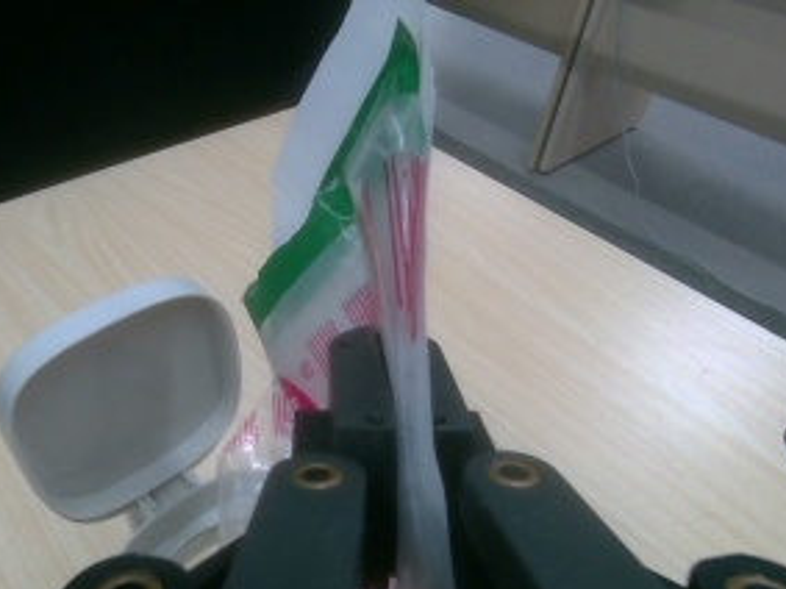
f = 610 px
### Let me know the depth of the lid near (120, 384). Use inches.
7.0in.

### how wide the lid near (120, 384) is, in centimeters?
Around 7.2cm across.

